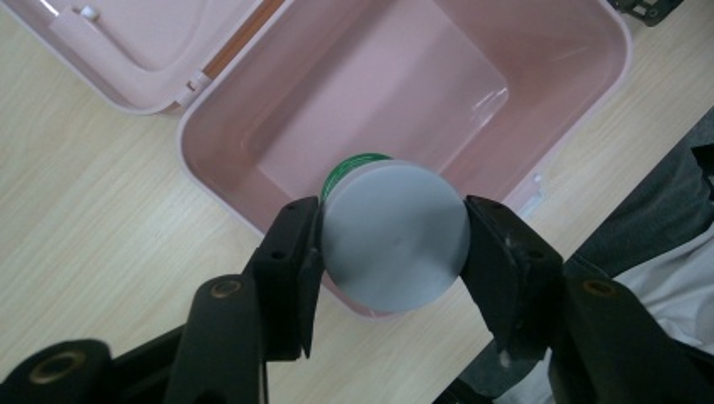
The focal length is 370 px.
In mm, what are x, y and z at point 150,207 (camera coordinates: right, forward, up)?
(-174, 307, -5)

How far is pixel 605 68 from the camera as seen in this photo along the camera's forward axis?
0.701 feet

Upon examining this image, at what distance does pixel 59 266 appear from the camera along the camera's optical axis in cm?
30.7

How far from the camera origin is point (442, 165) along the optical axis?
326 mm

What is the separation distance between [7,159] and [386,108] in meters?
0.308

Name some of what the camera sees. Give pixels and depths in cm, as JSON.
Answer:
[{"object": "jar", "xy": [396, 233], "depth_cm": 9.4}]

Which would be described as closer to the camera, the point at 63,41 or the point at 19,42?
the point at 63,41

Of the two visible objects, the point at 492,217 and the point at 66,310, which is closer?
the point at 492,217

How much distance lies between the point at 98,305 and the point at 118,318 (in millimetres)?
20

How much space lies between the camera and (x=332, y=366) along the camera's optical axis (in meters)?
0.346

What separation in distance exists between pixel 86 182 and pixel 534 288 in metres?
0.345

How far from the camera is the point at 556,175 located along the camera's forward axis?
13.41 inches

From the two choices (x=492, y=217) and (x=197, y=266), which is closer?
(x=492, y=217)

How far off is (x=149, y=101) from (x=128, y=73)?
0.020 m

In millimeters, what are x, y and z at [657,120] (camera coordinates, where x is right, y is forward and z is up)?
(284, 343, 78)

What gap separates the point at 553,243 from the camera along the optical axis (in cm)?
35.1

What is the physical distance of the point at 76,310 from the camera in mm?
314

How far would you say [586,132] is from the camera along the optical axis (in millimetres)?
337
